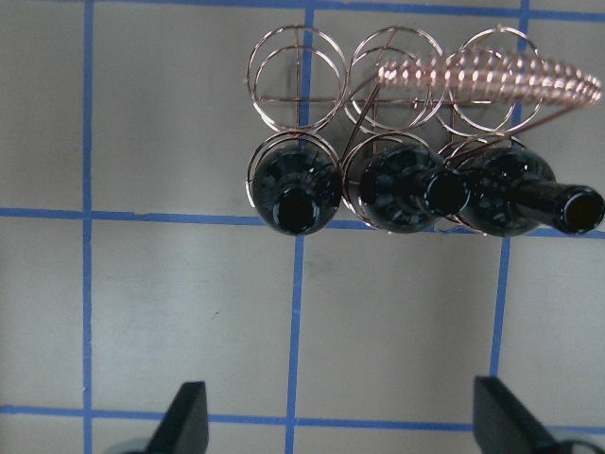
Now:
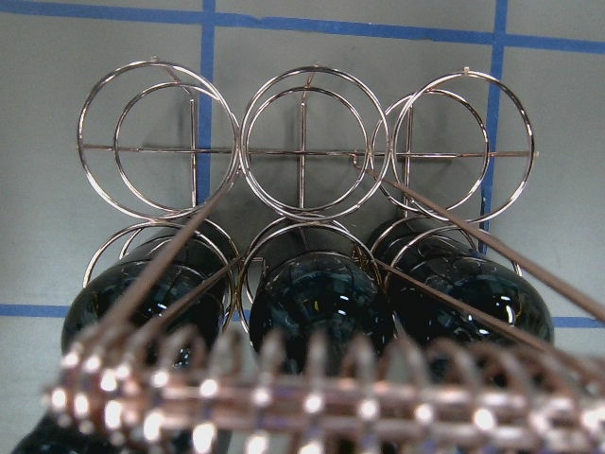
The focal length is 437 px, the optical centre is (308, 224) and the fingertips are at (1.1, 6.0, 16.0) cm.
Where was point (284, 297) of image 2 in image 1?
[381, 168]
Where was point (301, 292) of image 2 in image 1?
[392, 162]
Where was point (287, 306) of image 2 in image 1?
[385, 170]
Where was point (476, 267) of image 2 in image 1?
[507, 148]
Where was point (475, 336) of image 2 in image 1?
[505, 186]
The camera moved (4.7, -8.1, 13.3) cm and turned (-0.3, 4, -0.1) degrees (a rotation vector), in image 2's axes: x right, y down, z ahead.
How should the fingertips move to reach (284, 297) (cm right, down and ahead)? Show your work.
Match in image 1: (381, 168)
Lens distortion: small
Corrected for the turn = (381, 168) rotated by (0.3, -4, 0.1) degrees = (350, 166)
Parallax in y = 166 - 297 = -131 px
Pixels from centre = 166 - 224 = -58 px
Depth = (focal length · move down - pixels from centre · move ahead) / parallax = (437 · (-8.1) - (-58) · 13.3) / (-131) = (-3539.7 - (-771.4)) / (-131) = -2768.3 / (-131) = 21.1 cm
Right of the camera = (x - centre x) · depth / focal length = (284 - 308) · 21.1 / 437 = -1.2 cm
Down from the camera = (y - centre y) · depth / focal length = (297 - 224) · 21.1 / 437 = 3.5 cm
From the fingertips = (right, down, depth) - fingertips = (-1.2, 3.5, 21.1) - (1.1, 6.0, 16.0) = (-2.3, -2.5, 5.1) cm
Would the fingertips close on that exact spot? no
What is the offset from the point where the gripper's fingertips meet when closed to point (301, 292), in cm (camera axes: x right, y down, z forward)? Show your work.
Match in image 1: (392, 162)
Lens distortion: small
Corrected for the turn = (392, 162) rotated by (0.3, -4, 0.1) degrees = (361, 160)
Parallax in y = 160 - 292 = -132 px
Pixels from centre = 160 - 224 = -64 px
Depth = (focal length · move down - pixels from centre · move ahead) / parallax = (437 · (-8.1) - (-64) · 13.3) / (-132) = (-3539.7 - (-851.2)) / (-132) = -2688.5 / (-132) = 20.4 cm
Right of the camera = (x - centre x) · depth / focal length = (301 - 308) · 20.4 / 437 = -0.3 cm
Down from the camera = (y - centre y) · depth / focal length = (292 - 224) · 20.4 / 437 = 3.2 cm
From the fingertips = (right, down, depth) - fingertips = (-0.3, 3.2, 20.4) - (1.1, 6.0, 16.0) = (-1.4, -2.8, 4.4) cm
Would the fingertips close on that exact spot? no
